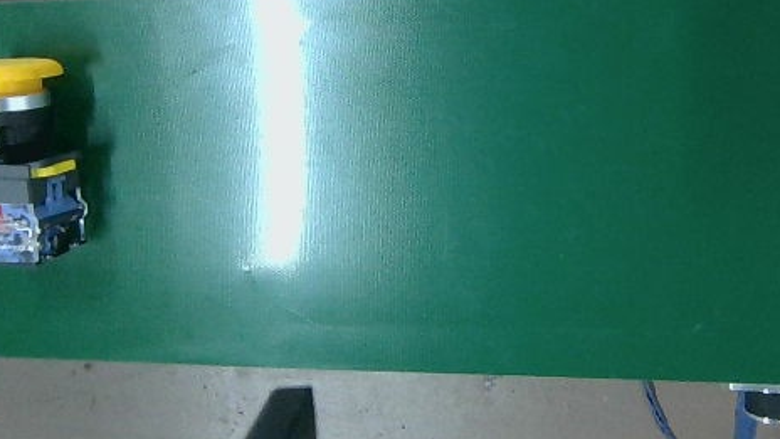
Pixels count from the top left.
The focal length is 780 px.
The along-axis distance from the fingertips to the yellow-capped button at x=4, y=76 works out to 15.0 centimeters.
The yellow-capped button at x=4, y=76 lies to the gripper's left.
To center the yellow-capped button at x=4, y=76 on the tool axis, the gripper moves 20.2 centimeters to the left and 5.8 centimeters up.
